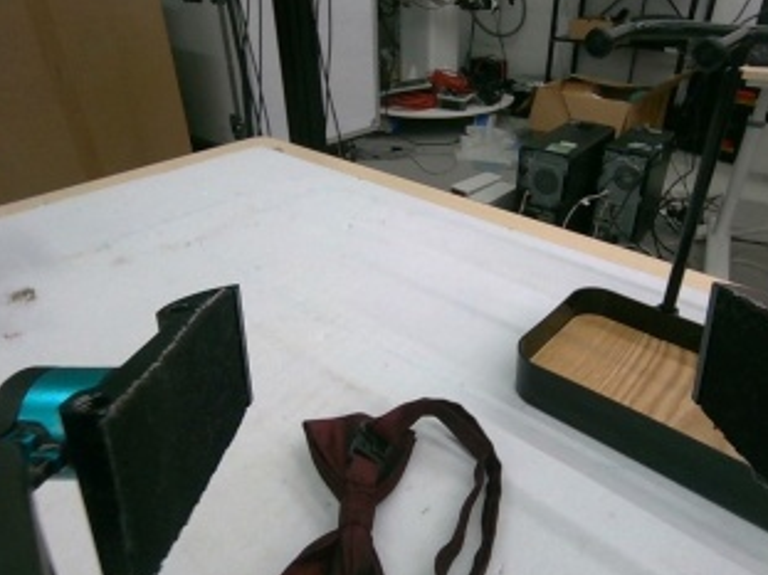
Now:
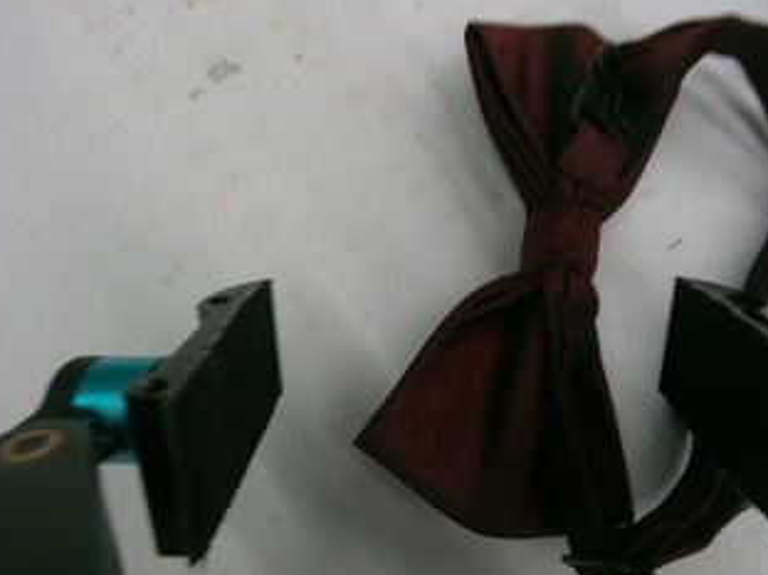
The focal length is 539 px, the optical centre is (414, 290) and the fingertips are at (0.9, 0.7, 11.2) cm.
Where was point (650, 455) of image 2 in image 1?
out of view
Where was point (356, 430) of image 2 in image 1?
out of view
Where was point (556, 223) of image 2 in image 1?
[347, 504]
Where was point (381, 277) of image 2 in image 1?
[263, 558]
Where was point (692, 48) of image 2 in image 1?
[405, 414]
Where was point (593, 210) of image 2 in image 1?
[367, 496]
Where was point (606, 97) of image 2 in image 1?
[367, 442]
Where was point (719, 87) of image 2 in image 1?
[441, 429]
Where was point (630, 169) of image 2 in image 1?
[388, 474]
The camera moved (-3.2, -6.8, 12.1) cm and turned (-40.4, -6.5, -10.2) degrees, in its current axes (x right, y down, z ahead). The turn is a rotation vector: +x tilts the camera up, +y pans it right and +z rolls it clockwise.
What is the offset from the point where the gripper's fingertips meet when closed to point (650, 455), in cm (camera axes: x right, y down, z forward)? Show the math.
Same point in image 1: out of view, so can't triangulate
Depth ≈ 11.8 cm
Right of the camera = (x − centre x) × depth ÷ focal length = (650 − 414) × 11.8 ÷ 539 = 5.2 cm
Down from the camera = (y − centre y) × depth ÷ focal length = (455 − 290) × 11.8 ÷ 539 = 3.6 cm
From the fingertips = (right, down, depth) − fingertips = (5.2, 3.6, 11.8) − (0.9, 0.7, 11.2) = (4.3, 2.9, 0.6) cm
Between the fingers? no
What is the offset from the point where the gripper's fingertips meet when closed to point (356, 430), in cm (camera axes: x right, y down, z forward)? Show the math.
Same point in image 1: out of view, so can't triangulate
Depth ≈ 11.9 cm
Right of the camera = (x − centre x) × depth ÷ focal length = (356 − 414) × 11.9 ÷ 539 = -1.3 cm
Down from the camera = (y − centre y) × depth ÷ focal length = (430 − 290) × 11.9 ÷ 539 = 3.1 cm
From the fingertips = (right, down, depth) − fingertips = (-1.3, 3.1, 11.9) − (0.9, 0.7, 11.2) = (-2.2, 2.4, 0.7) cm
Between the fingers? no
